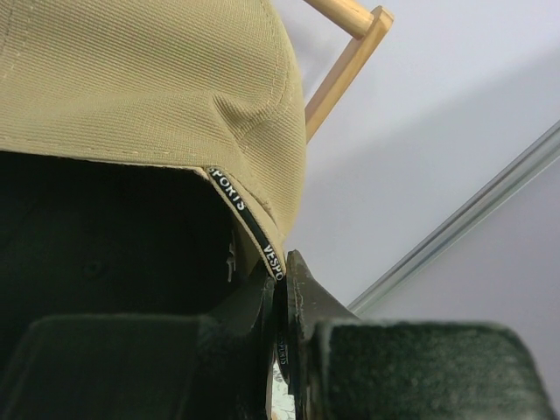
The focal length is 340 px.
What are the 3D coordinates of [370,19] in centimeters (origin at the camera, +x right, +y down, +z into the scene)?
(9.0, -20.1, 35.0)

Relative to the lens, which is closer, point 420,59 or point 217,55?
point 217,55

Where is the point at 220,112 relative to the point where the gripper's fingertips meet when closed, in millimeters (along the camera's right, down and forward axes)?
(-18, -49, -47)

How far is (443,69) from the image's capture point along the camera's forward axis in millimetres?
494

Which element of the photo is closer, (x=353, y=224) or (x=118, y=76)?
(x=118, y=76)

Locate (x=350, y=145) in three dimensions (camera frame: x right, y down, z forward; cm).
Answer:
(11.1, -11.3, 56.8)

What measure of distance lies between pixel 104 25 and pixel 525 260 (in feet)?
2.022

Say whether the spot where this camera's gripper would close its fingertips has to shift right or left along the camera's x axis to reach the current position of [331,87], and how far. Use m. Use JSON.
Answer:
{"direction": "right", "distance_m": 0.054}

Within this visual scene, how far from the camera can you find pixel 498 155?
58.0cm

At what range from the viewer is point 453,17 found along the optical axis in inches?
17.85

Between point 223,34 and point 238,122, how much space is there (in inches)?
1.07

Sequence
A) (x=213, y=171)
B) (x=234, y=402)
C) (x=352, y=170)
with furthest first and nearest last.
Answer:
(x=352, y=170) → (x=213, y=171) → (x=234, y=402)

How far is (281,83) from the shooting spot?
108 mm

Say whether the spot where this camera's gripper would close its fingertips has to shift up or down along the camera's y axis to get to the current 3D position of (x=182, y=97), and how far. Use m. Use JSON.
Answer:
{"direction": "up", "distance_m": 0.053}

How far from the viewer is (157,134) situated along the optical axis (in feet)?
0.304

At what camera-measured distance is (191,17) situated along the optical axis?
10.2 cm

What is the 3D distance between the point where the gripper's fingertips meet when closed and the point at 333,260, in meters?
0.591

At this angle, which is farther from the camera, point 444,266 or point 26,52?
point 444,266

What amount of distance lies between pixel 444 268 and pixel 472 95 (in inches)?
12.34

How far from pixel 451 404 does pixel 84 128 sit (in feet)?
0.322

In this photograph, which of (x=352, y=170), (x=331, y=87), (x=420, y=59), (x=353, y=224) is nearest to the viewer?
(x=331, y=87)

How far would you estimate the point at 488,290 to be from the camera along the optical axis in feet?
1.819

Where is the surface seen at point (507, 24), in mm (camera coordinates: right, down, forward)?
(304, -256, 459)

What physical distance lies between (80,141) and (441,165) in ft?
1.979

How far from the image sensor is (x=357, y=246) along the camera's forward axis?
0.701 metres

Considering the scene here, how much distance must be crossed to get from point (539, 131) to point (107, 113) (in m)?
0.668

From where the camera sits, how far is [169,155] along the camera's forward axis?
0.091 metres
